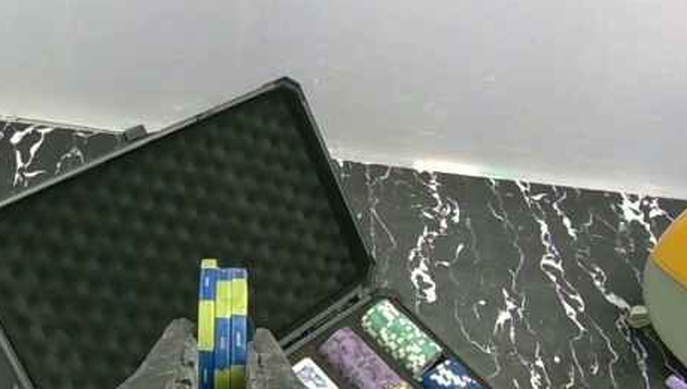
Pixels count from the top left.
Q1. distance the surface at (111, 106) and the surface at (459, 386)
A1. It's about 50.6 centimeters.

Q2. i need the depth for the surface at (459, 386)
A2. Somewhere near 55.0 centimeters.

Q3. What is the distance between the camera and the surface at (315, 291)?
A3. I'd say 59.1 centimeters.

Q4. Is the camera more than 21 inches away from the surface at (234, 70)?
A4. Yep

